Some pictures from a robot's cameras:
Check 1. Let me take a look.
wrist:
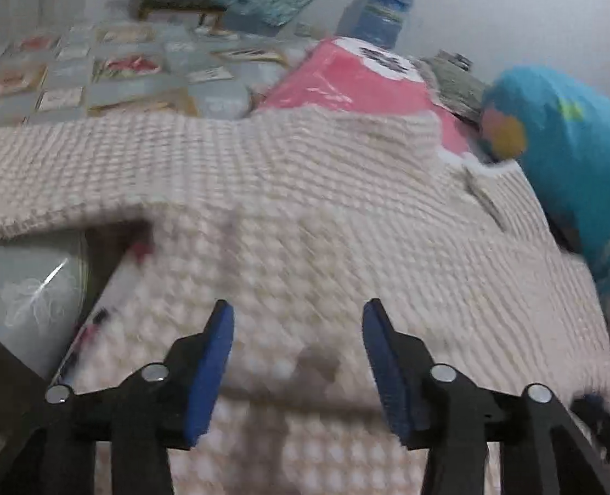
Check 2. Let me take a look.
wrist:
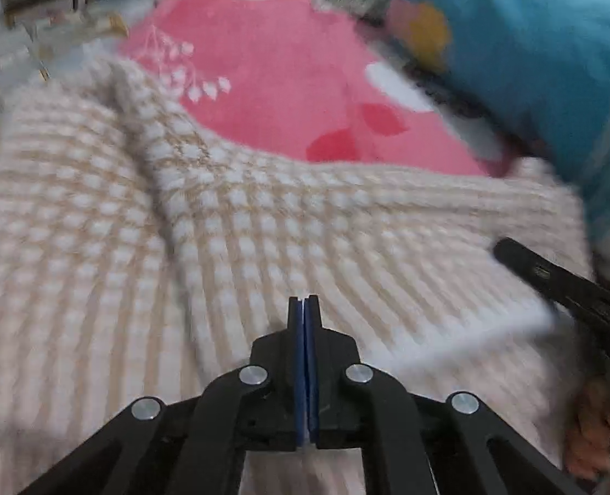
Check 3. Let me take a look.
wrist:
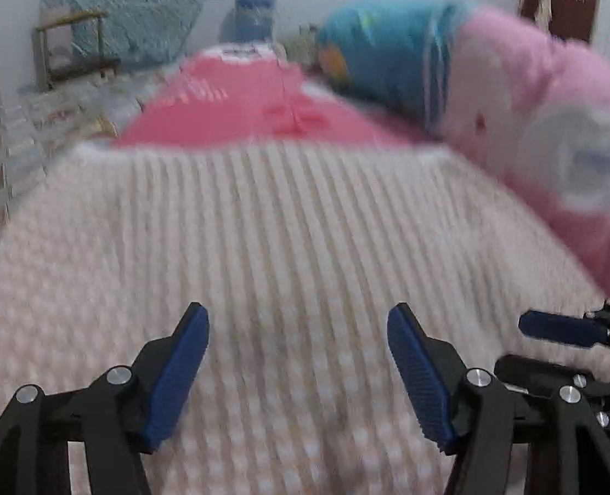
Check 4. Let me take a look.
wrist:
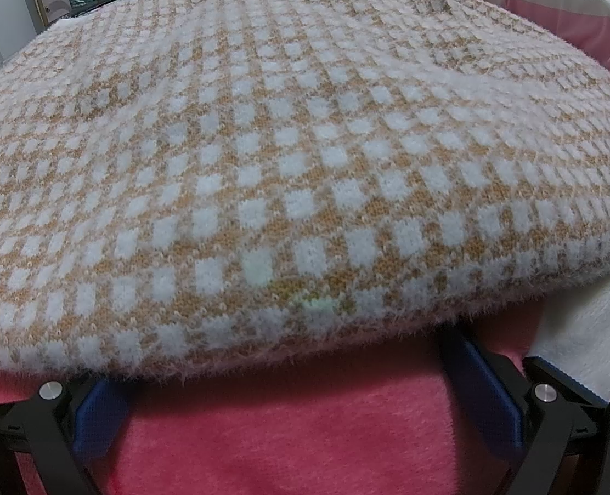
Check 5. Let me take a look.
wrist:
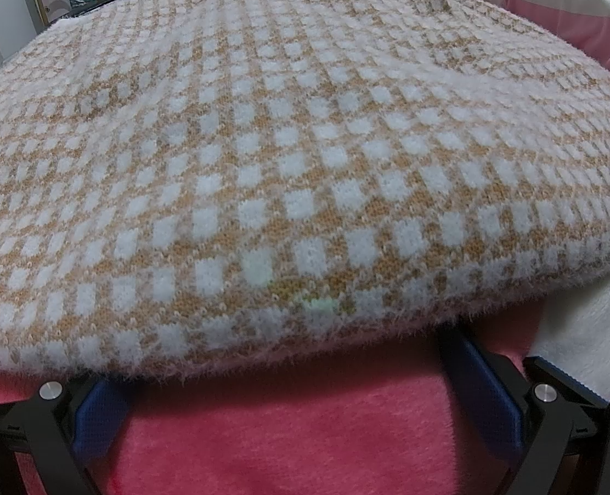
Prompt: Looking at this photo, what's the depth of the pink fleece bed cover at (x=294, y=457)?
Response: 0.078 m.

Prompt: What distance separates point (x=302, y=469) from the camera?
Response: 0.076 m.

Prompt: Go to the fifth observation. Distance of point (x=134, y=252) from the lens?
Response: 0.070 m.

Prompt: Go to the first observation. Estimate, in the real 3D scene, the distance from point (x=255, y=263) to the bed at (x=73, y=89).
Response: 0.392 m.

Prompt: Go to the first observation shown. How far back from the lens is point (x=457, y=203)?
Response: 0.336 m.

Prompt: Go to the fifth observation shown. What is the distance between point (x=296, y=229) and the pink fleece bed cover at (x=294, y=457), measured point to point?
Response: 0.060 m.

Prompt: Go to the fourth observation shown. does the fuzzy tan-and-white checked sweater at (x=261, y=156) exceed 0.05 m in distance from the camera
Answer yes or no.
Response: Yes.

